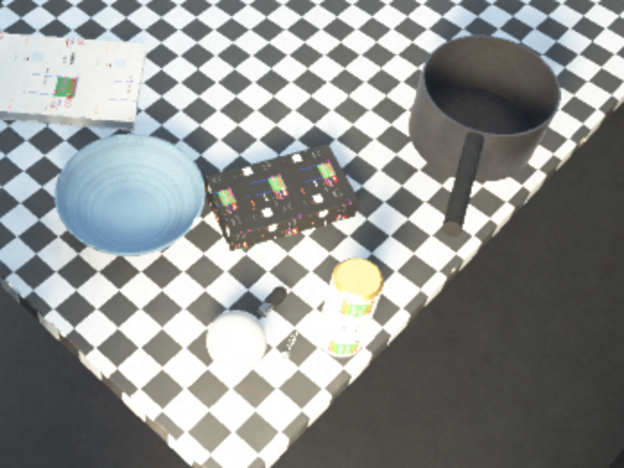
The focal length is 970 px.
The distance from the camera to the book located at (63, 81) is 1.3 m.
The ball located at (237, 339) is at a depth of 1.0 m.
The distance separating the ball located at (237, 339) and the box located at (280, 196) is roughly 0.2 m.
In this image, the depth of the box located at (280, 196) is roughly 1.2 m.
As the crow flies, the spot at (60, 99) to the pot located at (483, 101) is 0.6 m.
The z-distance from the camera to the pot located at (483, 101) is 1.4 m.
